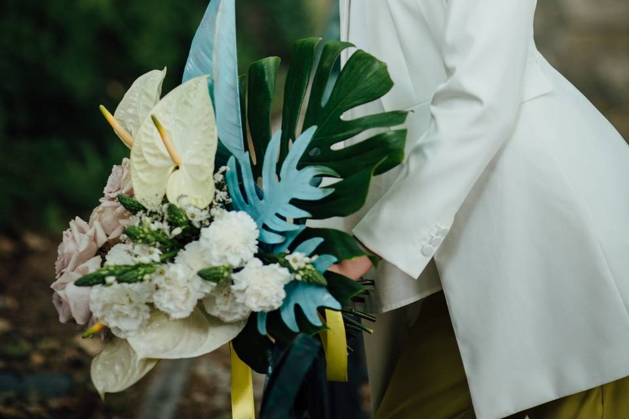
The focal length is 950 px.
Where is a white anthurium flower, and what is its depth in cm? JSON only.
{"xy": [177, 148], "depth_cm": 123.8}
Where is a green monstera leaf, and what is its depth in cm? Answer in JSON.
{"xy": [327, 119], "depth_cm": 130.9}
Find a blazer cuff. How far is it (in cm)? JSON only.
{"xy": [400, 245], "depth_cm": 131.6}
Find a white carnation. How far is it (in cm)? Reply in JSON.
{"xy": [122, 306], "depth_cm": 120.0}
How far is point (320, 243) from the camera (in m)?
1.260
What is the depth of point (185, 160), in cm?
122.9
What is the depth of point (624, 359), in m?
1.309
